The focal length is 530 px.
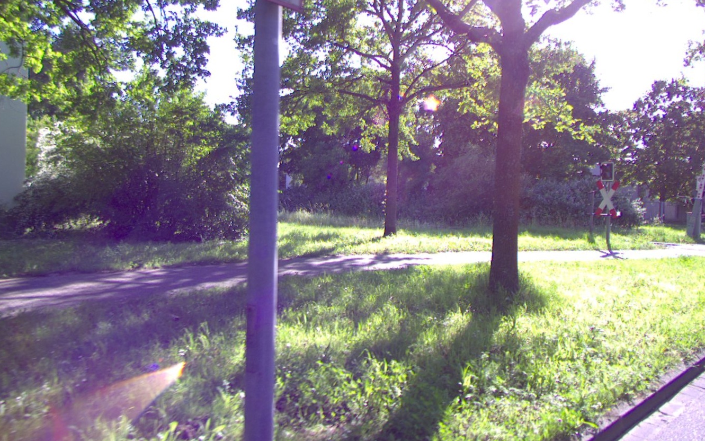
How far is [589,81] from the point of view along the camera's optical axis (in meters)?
41.7

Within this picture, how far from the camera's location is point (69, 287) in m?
7.10

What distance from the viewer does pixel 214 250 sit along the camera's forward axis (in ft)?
36.6

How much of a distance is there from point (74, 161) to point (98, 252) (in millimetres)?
7898

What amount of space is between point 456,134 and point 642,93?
21049mm

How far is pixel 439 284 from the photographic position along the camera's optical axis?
8083mm

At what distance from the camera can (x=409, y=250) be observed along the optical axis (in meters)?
13.8

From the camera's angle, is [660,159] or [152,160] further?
[660,159]

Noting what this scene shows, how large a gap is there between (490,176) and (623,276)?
24099 millimetres

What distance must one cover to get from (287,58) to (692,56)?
1237 cm

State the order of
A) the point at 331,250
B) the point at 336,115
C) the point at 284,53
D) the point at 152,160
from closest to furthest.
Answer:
the point at 284,53, the point at 331,250, the point at 152,160, the point at 336,115

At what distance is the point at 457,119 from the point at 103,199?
102 feet

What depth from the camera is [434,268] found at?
9854mm

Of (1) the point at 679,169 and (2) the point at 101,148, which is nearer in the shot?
(2) the point at 101,148

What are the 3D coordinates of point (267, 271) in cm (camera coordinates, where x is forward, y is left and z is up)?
(936, 153, -87)

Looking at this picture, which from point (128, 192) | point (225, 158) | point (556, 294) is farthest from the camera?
point (128, 192)

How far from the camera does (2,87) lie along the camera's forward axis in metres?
13.3

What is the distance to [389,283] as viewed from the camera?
7.94 m

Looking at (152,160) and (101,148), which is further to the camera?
(101,148)

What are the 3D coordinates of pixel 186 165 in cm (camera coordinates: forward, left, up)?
(1841, 602, 191)

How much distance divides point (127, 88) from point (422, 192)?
30.1 metres

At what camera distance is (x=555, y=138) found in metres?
38.8

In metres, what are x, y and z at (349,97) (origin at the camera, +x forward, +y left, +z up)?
(21.24, 0.15, 4.79)
